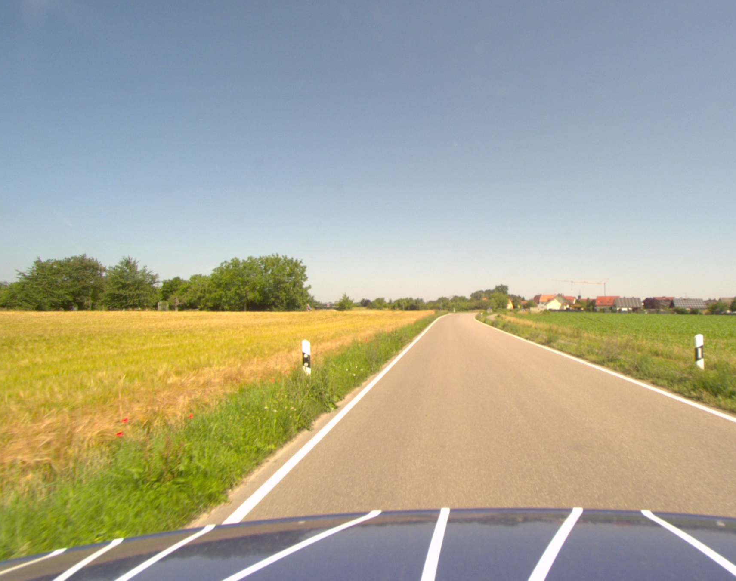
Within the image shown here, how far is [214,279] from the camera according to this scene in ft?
278

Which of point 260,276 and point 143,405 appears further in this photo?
point 260,276

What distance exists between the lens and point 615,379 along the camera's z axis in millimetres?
7717

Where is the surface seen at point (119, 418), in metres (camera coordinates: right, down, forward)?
(-3.17, 1.72, 5.89)

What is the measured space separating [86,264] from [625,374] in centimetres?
8065

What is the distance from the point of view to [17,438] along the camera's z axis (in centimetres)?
552

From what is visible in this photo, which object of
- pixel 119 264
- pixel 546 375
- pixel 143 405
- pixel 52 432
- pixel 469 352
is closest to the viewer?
pixel 52 432

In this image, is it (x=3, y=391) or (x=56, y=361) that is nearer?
(x=3, y=391)

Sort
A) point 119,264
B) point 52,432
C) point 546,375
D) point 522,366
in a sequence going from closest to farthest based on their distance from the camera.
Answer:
1. point 52,432
2. point 546,375
3. point 522,366
4. point 119,264

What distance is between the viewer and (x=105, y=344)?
64.4 ft

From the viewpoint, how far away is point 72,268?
7244 cm

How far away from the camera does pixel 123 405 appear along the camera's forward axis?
710cm

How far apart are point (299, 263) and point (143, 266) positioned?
75.7 ft

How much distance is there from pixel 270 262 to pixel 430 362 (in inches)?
2449

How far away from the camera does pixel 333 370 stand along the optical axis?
909 cm

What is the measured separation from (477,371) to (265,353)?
26.5 feet

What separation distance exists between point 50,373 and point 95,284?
227ft

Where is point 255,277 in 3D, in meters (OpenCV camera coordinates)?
(-17.49, -1.92, 71.08)

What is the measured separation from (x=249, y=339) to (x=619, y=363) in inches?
760

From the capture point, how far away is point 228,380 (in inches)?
343

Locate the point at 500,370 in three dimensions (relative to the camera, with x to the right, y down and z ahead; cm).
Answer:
(353, 211, 968)

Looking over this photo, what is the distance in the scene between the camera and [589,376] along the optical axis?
836 centimetres

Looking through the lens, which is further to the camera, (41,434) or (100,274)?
(100,274)
